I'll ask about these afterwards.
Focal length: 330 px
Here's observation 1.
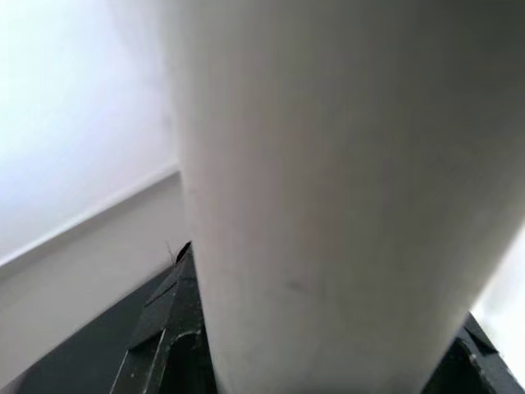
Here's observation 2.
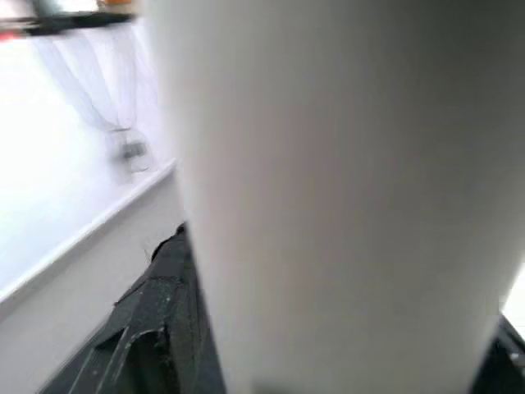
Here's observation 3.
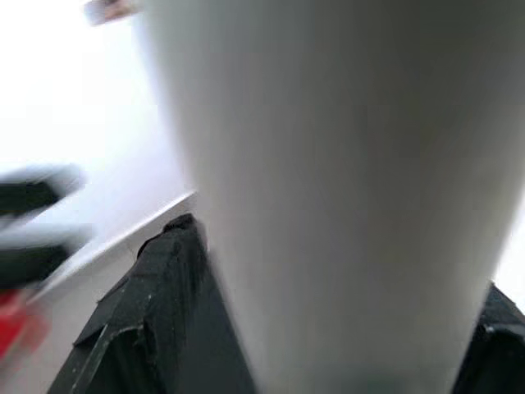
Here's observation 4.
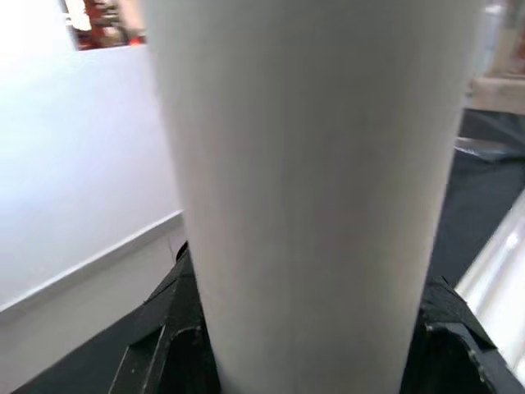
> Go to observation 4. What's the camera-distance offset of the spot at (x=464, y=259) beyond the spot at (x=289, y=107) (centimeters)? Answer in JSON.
{"answer_cm": 25.1}
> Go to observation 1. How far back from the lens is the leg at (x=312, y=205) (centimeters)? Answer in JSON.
{"answer_cm": 5.2}
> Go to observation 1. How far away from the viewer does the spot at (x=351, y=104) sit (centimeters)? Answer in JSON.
{"answer_cm": 4.9}
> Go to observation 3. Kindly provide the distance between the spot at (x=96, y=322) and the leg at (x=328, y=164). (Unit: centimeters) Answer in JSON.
{"answer_cm": 5.1}
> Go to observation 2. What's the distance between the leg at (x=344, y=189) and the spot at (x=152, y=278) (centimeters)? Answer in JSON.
{"answer_cm": 4.5}
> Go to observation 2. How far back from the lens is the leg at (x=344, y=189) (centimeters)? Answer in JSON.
{"answer_cm": 5.0}
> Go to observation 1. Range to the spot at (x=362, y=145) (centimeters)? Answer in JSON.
{"answer_cm": 4.9}
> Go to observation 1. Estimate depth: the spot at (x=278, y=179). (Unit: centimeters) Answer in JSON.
{"answer_cm": 5.2}
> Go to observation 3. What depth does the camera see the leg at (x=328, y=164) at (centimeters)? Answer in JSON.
{"answer_cm": 4.9}
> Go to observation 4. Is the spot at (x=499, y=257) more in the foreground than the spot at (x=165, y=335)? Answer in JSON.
{"answer": false}
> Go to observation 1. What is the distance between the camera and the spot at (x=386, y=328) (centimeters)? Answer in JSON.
{"answer_cm": 6.1}
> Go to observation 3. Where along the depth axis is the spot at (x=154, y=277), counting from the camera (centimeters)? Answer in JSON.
{"answer_cm": 6.9}
